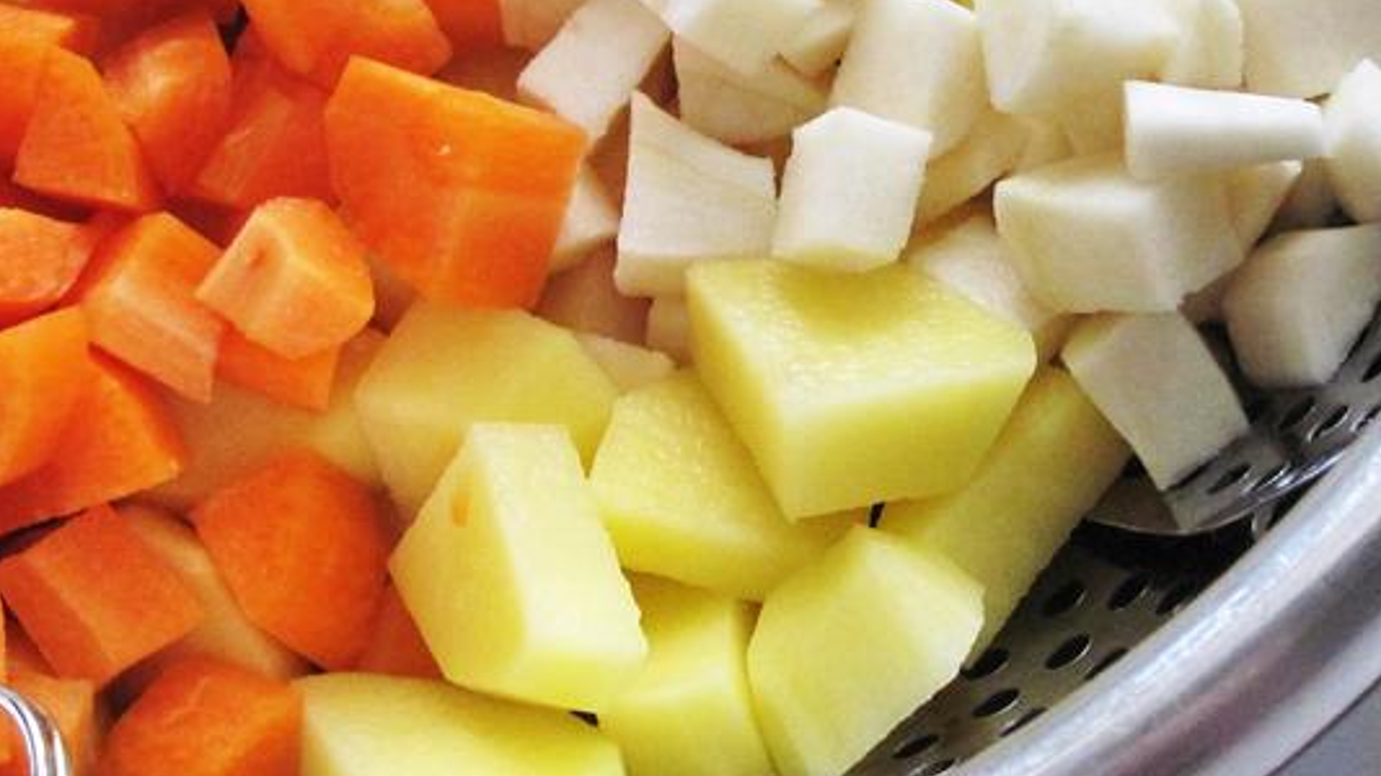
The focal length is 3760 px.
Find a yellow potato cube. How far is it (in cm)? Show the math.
Location: (852, 378)
Edge pixels: (694, 337), (1012, 409)
Span in the image = √((1012 - 694)² + (409 - 337)²) = 326 px
True span ≈ 3.0 cm
Distance = focal length × true span / span in the image = 3760 × 3.0 / 326 = 34.6 cm
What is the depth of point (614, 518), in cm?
34.5
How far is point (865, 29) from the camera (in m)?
0.36
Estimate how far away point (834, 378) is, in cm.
34.2
